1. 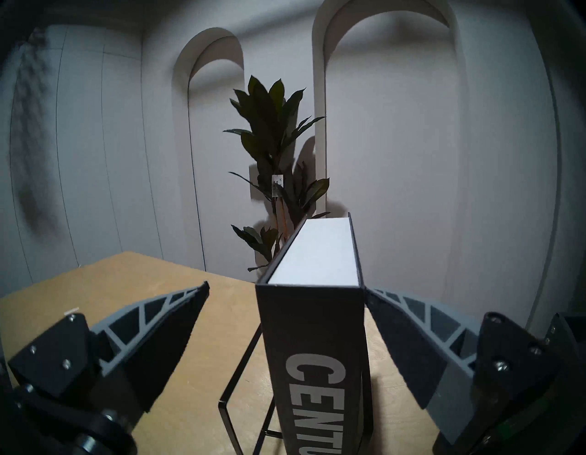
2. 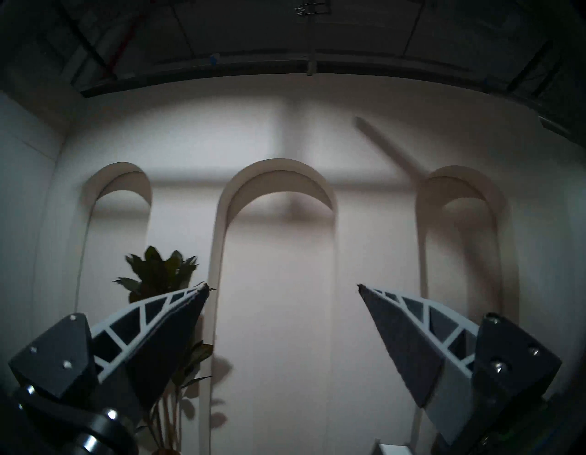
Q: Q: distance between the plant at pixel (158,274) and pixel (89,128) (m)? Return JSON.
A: {"answer_m": 1.81}
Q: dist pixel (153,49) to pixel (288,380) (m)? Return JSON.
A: {"answer_m": 4.46}
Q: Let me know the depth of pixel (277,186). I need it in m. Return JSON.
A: {"answer_m": 1.68}
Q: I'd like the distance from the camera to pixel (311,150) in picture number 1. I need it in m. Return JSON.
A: {"answer_m": 1.30}
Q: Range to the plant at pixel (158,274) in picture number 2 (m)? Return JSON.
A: {"answer_m": 1.07}
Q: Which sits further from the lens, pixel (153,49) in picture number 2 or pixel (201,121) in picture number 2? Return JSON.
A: {"answer": "pixel (153,49) in picture number 2"}
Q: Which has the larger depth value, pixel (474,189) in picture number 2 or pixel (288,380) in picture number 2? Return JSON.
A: {"answer": "pixel (474,189) in picture number 2"}
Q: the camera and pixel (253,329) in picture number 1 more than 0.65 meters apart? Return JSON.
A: {"answer": false}
